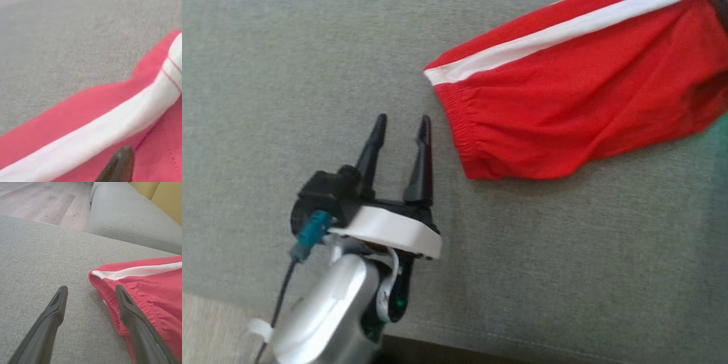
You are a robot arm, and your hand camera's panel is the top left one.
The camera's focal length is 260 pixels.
The point at (10, 83) appears at a camera distance of 22 cm.
Between the point at (33, 110) and the point at (144, 176), the nearer to the camera turns out to be the point at (144, 176).
A string stretched from the point at (10, 83) to the point at (107, 86) would measure 9 cm.
The photo places the point at (107, 86) at a depth of 15 cm.
The point at (36, 169) is at a depth of 15 cm.
Of the two, the point at (58, 12) and the point at (162, 9), the one nearest the camera is the point at (162, 9).
